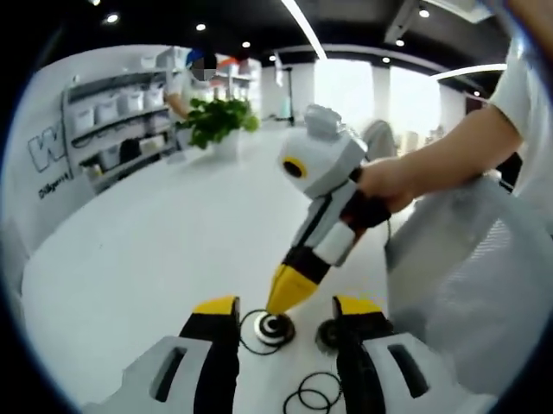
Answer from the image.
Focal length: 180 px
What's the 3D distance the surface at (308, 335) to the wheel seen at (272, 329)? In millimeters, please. 44mm
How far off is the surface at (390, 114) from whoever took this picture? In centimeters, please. 354.9cm
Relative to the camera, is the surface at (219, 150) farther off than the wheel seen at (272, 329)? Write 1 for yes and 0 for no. 1
